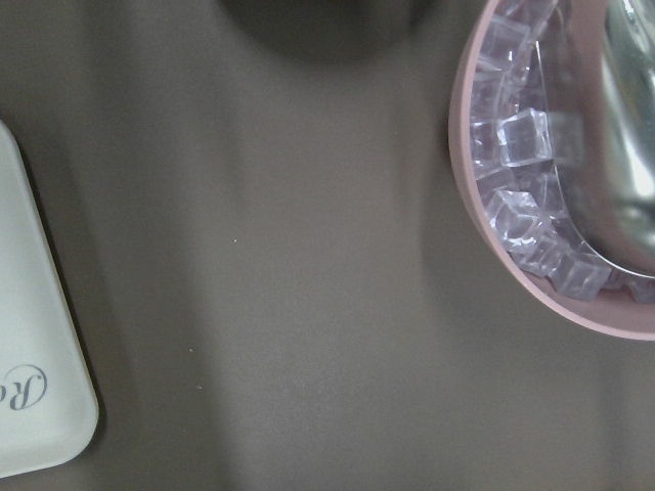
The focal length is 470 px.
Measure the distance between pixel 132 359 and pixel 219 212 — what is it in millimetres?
108

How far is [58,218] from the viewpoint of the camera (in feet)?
0.905

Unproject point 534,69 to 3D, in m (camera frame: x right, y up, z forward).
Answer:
(0.102, 0.087, 0.234)

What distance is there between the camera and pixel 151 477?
12.12 inches

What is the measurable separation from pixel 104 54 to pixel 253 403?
0.739 ft

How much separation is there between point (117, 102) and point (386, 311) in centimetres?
20.1

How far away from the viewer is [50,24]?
0.845 feet

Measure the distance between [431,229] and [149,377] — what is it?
0.199 m

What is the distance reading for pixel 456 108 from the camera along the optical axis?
20.4 cm

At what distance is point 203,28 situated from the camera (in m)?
0.264

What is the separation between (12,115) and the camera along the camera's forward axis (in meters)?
0.264

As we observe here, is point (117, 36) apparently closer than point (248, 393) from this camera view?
Yes

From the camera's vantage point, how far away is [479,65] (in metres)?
0.220

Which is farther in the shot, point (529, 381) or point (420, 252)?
point (529, 381)

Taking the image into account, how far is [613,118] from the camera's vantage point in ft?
0.707

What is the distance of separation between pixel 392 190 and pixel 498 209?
0.249ft

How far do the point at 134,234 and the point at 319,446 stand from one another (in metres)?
0.180

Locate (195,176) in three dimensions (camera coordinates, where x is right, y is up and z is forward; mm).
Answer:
(-78, 40, 278)

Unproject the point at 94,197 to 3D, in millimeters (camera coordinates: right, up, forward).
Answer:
(-136, 27, 275)

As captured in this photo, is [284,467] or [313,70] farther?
[284,467]

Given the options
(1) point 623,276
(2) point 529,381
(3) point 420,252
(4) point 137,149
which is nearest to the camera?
(1) point 623,276

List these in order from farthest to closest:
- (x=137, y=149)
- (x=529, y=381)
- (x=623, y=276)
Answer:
1. (x=529, y=381)
2. (x=137, y=149)
3. (x=623, y=276)

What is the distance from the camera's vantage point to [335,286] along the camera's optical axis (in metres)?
0.295
